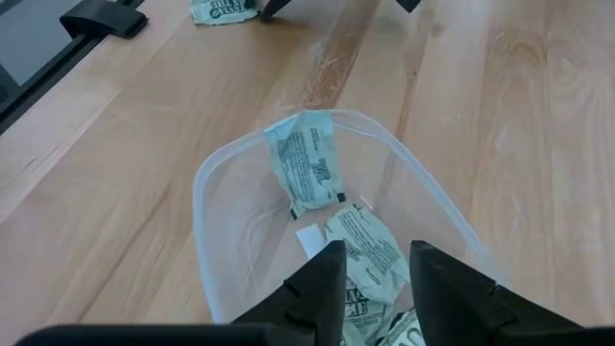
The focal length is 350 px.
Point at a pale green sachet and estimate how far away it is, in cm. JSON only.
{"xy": [377, 262], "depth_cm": 16.2}
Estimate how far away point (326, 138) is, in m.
0.16
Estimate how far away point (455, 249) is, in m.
0.18
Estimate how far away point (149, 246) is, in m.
0.17
